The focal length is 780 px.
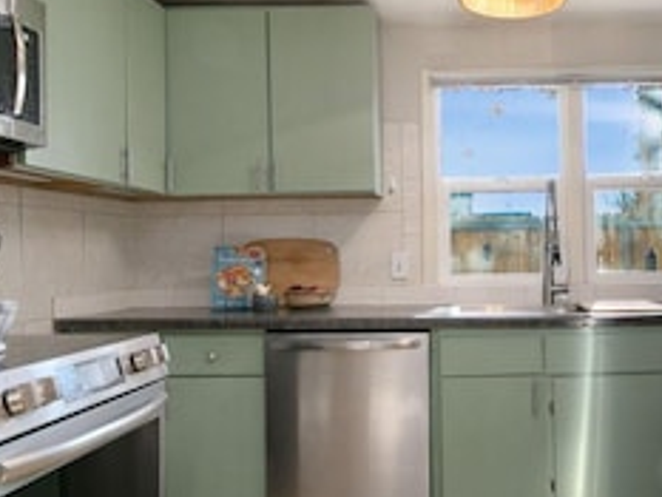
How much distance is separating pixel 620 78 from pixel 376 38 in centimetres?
112

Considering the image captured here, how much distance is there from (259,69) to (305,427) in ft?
4.72

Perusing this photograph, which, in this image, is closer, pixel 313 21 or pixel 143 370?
pixel 143 370

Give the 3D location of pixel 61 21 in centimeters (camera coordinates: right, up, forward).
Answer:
(-77, 68, 254)

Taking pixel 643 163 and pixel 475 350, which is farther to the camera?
pixel 643 163

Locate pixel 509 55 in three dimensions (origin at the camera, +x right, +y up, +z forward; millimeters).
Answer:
(835, 882, 3452)

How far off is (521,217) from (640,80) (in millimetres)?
834

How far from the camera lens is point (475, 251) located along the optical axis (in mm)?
3513

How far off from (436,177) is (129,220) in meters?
1.37

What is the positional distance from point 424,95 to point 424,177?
37cm

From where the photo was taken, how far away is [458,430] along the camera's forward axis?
2824 millimetres

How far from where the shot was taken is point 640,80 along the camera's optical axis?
132 inches

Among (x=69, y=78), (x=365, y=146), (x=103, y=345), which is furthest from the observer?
(x=365, y=146)

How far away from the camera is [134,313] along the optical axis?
325 centimetres

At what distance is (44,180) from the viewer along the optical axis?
2750 millimetres

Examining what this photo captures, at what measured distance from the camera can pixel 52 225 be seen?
10.1 feet

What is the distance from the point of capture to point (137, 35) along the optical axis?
10.1 feet

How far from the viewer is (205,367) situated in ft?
9.85

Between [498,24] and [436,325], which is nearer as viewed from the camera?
[436,325]

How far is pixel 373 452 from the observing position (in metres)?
2.85

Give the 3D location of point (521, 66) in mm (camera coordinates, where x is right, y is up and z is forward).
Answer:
(887, 831, 3445)

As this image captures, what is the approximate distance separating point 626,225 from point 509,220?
0.54 meters

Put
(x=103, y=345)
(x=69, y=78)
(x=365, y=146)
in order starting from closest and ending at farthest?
(x=103, y=345) < (x=69, y=78) < (x=365, y=146)
